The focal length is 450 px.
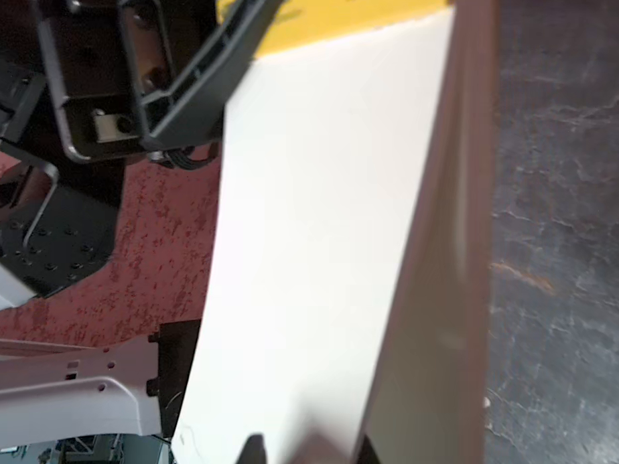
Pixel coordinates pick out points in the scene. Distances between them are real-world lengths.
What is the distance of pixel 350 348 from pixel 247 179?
0.065 meters

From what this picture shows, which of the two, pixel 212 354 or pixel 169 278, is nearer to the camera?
pixel 212 354

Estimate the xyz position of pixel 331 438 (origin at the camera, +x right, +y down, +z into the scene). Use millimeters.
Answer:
(4, 37, 88)

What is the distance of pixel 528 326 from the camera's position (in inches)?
10.17

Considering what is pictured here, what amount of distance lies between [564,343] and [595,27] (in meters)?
0.162

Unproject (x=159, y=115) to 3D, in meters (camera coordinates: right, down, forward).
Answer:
(-0.053, -0.039, 0.157)

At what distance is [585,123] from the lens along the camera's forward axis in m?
0.246

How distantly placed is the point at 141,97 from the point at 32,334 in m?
0.668

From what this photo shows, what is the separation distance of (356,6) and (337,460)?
0.085 m

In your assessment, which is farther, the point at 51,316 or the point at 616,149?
the point at 51,316

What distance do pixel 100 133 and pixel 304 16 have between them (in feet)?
0.312

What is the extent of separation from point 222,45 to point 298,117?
0.124ft

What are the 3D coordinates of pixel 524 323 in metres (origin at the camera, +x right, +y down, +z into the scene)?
(0.121, 0.048, 0.261)

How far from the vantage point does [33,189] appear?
24.6 cm

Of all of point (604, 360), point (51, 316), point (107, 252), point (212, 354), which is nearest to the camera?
point (212, 354)

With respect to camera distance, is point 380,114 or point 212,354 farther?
point 212,354

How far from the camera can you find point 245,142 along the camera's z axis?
0.451 feet

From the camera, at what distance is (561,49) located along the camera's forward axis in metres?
0.267

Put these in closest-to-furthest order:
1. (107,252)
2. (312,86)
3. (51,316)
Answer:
(312,86)
(107,252)
(51,316)

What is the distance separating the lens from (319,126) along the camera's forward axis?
106mm

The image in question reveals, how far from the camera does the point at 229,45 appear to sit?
0.420ft

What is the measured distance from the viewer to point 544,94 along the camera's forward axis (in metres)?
0.271

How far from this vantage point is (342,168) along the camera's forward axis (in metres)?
0.098
